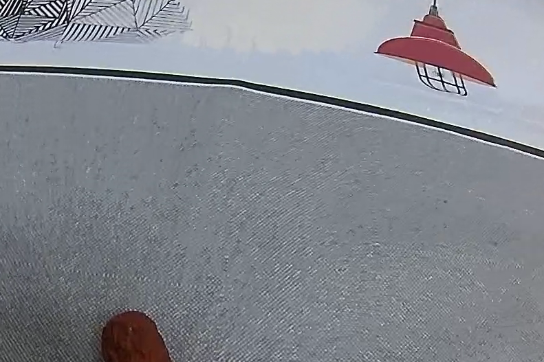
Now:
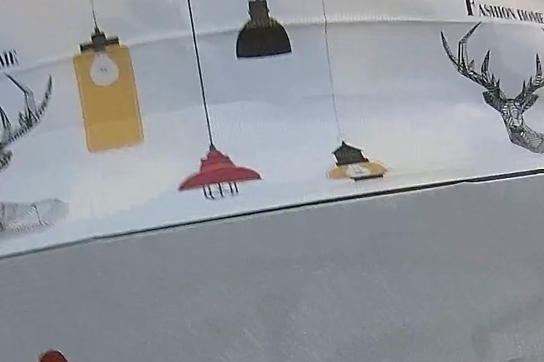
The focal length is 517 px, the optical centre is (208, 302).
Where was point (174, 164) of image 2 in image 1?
[374, 10]
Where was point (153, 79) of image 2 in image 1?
out of view
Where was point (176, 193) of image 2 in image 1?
[373, 55]
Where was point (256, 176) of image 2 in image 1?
[488, 79]
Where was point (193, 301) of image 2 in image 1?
[414, 274]
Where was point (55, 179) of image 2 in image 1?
out of view
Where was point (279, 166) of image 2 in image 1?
[519, 79]
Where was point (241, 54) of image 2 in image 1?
out of view
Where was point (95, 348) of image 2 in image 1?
[227, 321]
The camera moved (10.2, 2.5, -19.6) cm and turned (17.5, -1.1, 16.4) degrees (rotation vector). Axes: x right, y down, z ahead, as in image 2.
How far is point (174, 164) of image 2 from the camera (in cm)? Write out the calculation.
Match in image 1: (374, 10)
Lens distortion: too large to triangulate
Estimated depth: about 51.9 cm
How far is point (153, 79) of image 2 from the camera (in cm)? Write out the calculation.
Match in image 1: out of view, so can't triangulate
Estimated depth: about 50.3 cm
